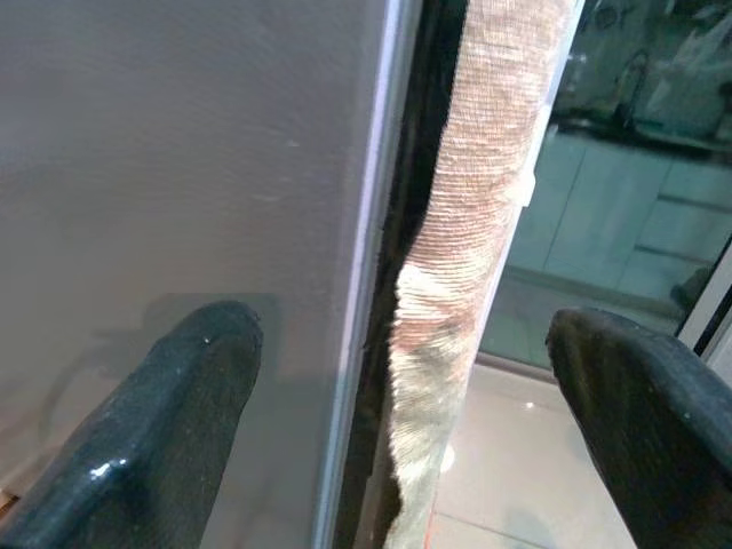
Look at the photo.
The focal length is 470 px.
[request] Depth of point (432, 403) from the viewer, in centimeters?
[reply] About 16.8 centimeters.
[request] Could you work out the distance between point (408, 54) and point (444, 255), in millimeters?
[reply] Best guess: 55 millimeters.
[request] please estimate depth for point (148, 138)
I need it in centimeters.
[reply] Depth: 15.1 centimeters.
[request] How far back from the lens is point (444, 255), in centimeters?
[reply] It's roughly 13.6 centimeters from the lens.
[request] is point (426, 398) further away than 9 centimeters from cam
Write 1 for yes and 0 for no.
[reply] 1
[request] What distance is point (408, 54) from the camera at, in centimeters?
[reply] About 10.7 centimeters.
